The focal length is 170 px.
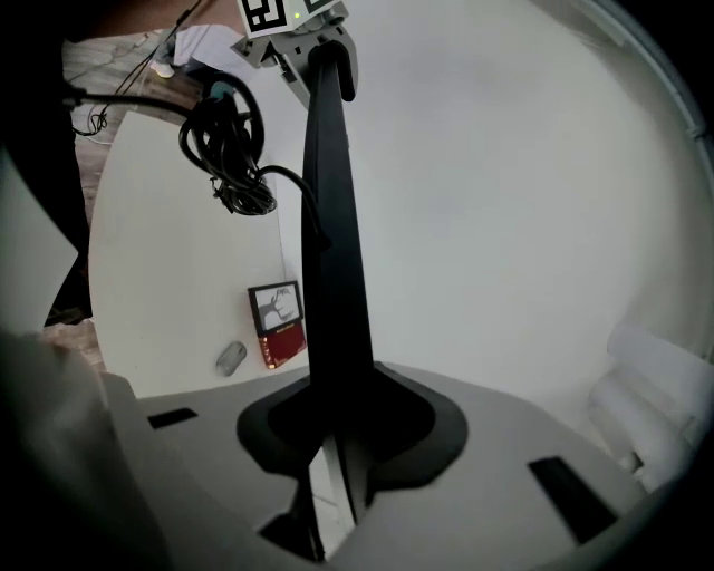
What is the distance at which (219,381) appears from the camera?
35.0 cm

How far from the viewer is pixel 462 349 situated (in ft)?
1.316

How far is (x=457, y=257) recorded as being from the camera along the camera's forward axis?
0.388 meters

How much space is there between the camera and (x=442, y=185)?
0.380m

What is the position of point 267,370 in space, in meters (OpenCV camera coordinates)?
(-0.313, 0.311, 0.506)

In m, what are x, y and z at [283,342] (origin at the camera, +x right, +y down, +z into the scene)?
(-0.253, 0.212, 0.537)

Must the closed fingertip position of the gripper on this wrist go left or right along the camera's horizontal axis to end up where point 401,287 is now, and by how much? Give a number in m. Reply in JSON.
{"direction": "right", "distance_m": 0.128}

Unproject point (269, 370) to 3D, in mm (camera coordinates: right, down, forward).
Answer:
(-309, 314, 513)

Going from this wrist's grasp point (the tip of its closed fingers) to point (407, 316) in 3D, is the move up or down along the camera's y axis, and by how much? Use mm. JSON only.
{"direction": "down", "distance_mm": 44}

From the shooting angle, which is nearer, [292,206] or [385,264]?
[385,264]

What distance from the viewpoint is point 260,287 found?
0.475 meters

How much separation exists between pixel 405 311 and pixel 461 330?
0.161 meters

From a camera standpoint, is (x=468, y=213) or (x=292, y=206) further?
(x=292, y=206)

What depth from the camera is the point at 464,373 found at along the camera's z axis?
0.401 metres

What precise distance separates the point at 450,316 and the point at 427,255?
6.73 inches

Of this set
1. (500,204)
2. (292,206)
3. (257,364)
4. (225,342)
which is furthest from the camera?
(292,206)

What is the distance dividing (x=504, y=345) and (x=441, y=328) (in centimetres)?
18.9

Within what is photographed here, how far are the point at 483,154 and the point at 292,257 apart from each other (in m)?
0.683

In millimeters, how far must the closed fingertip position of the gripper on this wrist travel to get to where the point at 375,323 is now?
402

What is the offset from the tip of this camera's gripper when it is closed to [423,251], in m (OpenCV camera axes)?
(0.181, -0.133, 0.316)

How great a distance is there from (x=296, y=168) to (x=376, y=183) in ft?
1.126

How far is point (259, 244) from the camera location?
1.781 ft

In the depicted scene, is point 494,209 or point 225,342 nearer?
point 494,209

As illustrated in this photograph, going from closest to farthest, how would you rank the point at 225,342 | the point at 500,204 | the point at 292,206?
the point at 500,204 → the point at 225,342 → the point at 292,206

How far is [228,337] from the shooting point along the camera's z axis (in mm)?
407

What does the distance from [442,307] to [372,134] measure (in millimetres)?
564

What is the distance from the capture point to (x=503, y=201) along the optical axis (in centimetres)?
32.2
